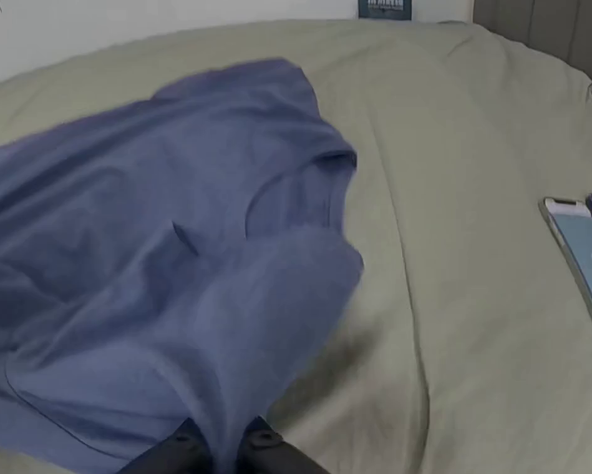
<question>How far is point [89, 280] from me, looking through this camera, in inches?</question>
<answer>about 8 in</answer>
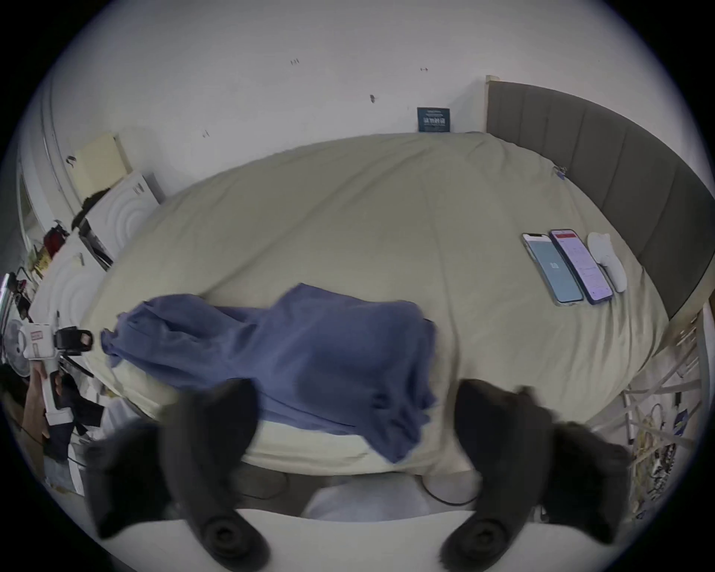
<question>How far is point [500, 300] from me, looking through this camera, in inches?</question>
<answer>about 9 in</answer>
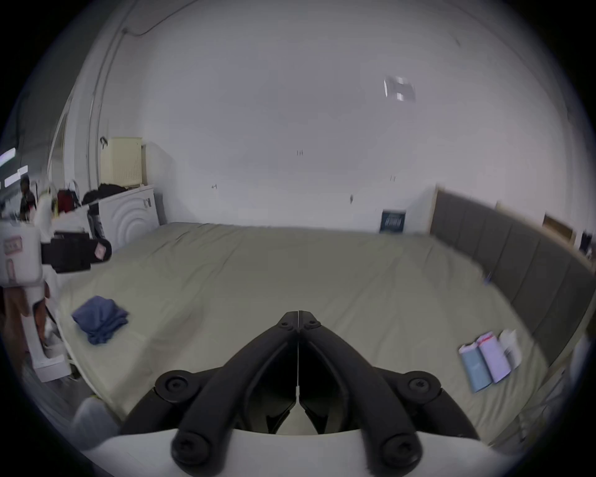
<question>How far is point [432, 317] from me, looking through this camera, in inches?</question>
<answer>about 15 in</answer>
